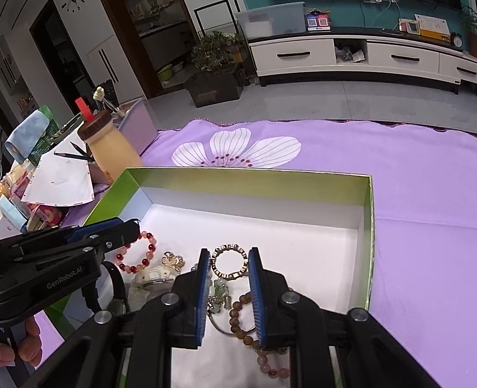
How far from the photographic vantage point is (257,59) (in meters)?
1.469

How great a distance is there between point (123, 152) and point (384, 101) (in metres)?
1.495

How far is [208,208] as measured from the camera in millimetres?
268

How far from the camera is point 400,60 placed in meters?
1.085

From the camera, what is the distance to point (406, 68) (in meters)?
1.105

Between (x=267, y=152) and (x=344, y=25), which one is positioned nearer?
(x=267, y=152)

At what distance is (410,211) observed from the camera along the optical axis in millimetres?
197

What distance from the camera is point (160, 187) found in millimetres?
271

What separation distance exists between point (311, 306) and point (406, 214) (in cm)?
20.1

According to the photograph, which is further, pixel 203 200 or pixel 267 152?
pixel 267 152

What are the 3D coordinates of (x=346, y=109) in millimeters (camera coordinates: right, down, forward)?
(646, -509, 1187)

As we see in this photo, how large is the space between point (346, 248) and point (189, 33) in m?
4.013

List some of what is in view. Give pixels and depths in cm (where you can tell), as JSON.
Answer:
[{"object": "gold ring bracelet", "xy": [229, 262]}, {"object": "brown beads", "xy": [240, 313], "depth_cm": 18.1}]

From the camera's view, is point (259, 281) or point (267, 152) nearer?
point (259, 281)

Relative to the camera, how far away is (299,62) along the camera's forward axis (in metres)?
1.397

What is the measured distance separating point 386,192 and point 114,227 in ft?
0.919

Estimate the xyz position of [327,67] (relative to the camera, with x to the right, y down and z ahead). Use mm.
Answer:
(647, -904, 1352)

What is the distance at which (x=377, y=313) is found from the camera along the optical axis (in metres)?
0.145
